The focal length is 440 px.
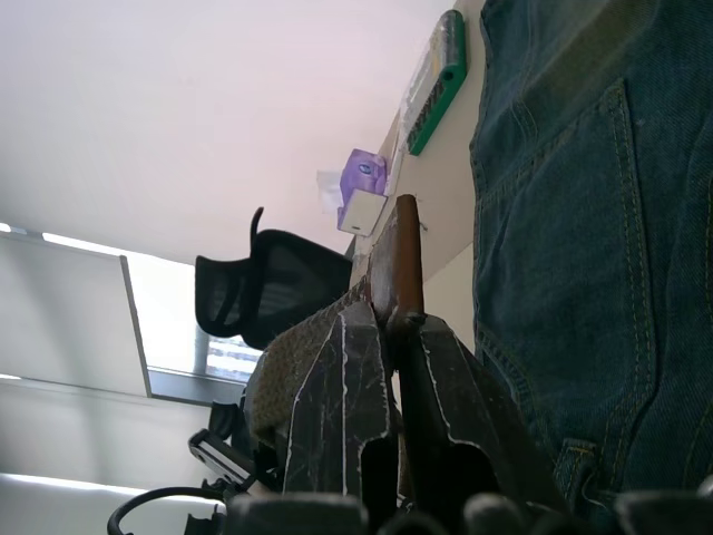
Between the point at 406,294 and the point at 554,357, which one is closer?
the point at 406,294

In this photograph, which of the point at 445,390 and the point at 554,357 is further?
the point at 554,357

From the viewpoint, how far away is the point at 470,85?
46.7 centimetres

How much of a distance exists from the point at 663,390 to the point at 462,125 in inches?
13.98

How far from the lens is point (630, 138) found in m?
0.212

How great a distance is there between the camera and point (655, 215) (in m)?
0.187

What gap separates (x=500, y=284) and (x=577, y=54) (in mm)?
154

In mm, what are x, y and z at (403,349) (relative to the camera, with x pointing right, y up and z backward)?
(9, -16, -81)

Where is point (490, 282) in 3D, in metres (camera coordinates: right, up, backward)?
(0.098, -0.014, -0.312)

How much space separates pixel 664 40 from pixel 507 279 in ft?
0.502

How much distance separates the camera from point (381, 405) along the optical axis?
0.063 metres

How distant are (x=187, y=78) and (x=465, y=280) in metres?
0.891

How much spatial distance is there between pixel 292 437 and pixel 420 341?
27mm

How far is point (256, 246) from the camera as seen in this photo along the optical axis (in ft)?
3.590

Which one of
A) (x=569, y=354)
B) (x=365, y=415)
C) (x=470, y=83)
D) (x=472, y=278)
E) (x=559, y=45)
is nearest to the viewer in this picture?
(x=365, y=415)

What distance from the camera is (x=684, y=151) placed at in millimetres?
178

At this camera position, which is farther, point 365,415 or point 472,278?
point 472,278

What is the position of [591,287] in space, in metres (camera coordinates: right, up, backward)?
(0.119, -0.012, -0.217)

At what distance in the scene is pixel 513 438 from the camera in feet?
0.201

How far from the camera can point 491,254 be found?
317 millimetres

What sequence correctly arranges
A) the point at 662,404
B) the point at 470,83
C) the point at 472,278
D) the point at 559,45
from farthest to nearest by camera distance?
1. the point at 470,83
2. the point at 472,278
3. the point at 559,45
4. the point at 662,404

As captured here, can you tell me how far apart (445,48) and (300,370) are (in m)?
0.475

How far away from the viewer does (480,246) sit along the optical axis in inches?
13.41
